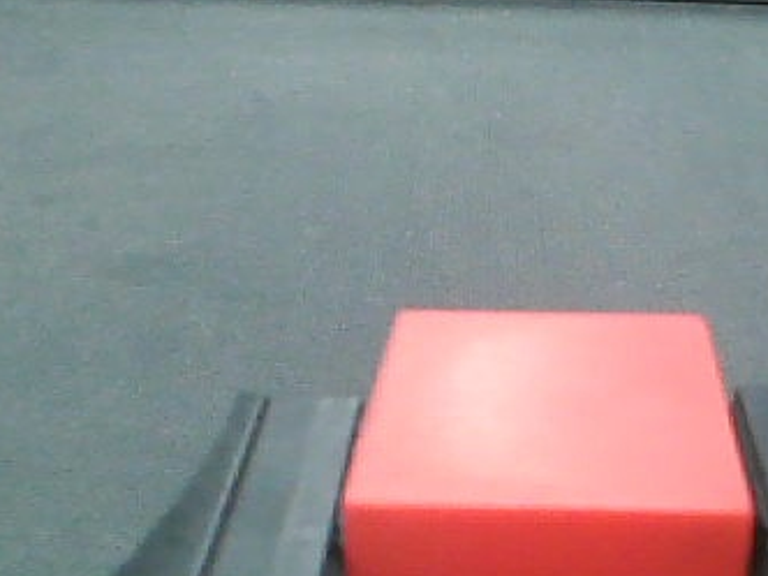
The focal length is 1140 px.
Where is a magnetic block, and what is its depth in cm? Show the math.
Position in the image: (551, 517)
Opposite edges: (345, 530), (752, 530)
Apparent size = 752 - 345 = 407 px
Physical size ≈ 3.1 cm
Distance from the camera = focal length · physical size / apparent size = 1140 · 3.1 / 407 = 8.7 cm
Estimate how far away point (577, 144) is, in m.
0.705
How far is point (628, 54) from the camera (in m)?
0.847
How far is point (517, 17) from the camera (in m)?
0.918
